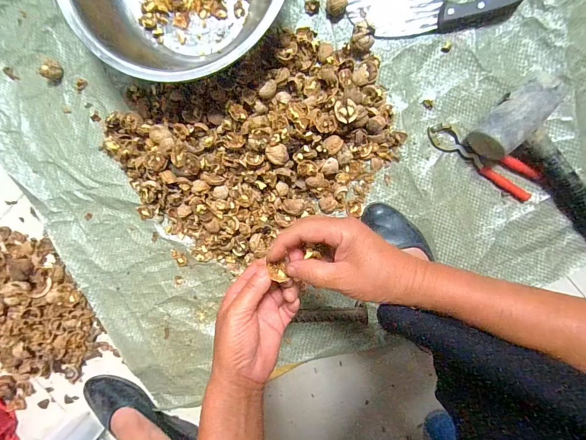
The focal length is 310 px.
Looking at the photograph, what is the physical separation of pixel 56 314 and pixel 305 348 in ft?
1.411

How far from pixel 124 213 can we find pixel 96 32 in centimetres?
26.9

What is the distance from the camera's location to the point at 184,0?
47.1 cm

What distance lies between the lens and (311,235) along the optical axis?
0.272 metres

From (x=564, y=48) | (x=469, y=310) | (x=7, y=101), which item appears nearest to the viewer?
(x=469, y=310)

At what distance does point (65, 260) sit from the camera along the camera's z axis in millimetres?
526

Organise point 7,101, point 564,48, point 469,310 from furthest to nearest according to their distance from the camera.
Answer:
point 7,101, point 564,48, point 469,310

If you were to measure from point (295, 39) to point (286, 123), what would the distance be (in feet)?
0.435

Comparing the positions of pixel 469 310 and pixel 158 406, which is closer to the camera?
pixel 469 310

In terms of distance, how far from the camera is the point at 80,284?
1.736 feet

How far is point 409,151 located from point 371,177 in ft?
0.226

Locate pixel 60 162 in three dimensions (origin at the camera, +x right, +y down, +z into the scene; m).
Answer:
(-0.392, -0.098, 0.514)

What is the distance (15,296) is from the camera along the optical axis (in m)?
0.519

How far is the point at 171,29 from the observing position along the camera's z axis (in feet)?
1.588

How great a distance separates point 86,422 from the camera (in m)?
0.545

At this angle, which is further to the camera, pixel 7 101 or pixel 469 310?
pixel 7 101

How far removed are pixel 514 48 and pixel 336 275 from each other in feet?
1.527

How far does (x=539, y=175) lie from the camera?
0.471 m

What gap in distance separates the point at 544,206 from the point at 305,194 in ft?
1.179

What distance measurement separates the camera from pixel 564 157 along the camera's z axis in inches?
18.02

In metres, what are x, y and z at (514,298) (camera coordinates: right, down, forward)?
(0.166, 0.059, 0.245)

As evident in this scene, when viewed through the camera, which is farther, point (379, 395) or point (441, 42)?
point (379, 395)

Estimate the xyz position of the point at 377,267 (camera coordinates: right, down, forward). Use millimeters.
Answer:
(68, 38, 257)
